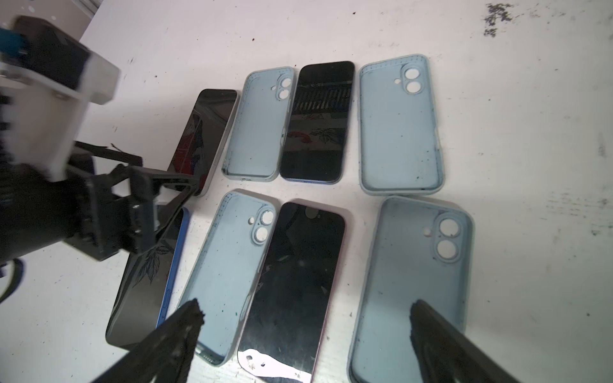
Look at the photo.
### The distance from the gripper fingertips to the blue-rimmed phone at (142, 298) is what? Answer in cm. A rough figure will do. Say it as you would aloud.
twenty-four centimetres

